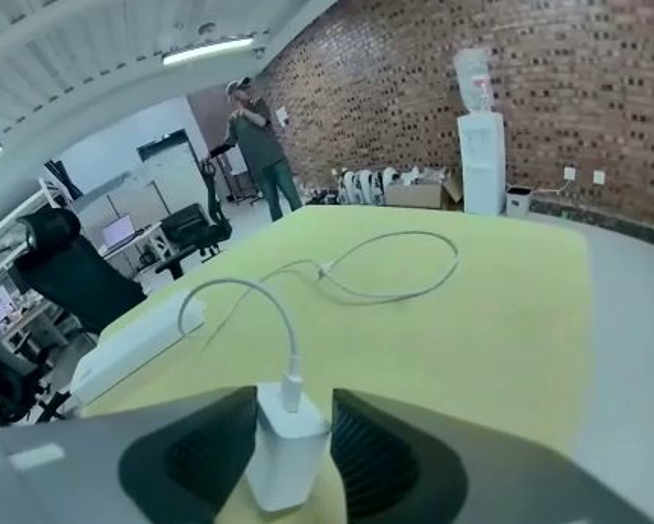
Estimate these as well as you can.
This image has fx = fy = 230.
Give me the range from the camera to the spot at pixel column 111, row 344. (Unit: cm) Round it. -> Approx. 24 centimetres.
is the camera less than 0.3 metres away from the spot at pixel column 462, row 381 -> Yes.
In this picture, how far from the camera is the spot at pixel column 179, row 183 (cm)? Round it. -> Approx. 360 centimetres.
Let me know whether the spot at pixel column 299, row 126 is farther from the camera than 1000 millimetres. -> Yes.
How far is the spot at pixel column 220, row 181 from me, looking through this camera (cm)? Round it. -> Approx. 603 centimetres.
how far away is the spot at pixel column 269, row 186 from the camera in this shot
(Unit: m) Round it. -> Approx. 2.20 metres.
